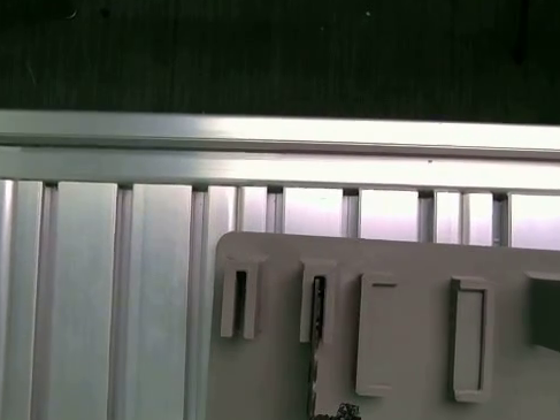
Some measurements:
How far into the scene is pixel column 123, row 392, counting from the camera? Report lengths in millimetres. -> approx. 231 mm
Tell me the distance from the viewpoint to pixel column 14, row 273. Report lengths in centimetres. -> approx. 23.9 cm
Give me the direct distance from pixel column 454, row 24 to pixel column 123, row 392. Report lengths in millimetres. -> approx. 1123 mm
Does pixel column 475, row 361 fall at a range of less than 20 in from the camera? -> yes
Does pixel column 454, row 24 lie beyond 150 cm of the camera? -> no
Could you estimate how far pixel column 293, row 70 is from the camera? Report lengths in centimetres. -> approx. 107.9 cm
